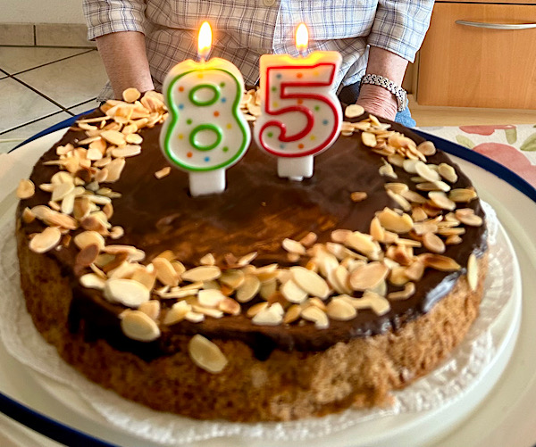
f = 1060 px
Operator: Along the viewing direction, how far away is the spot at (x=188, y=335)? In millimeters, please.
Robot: 572 mm
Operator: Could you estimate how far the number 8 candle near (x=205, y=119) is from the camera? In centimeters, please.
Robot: 64.3 cm
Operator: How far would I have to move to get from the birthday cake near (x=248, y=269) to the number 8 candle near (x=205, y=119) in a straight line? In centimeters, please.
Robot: 10.0 cm
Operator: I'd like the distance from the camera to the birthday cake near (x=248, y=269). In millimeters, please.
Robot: 609 mm
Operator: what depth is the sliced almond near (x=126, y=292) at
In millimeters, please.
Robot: 589 mm
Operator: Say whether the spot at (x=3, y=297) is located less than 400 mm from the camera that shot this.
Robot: No
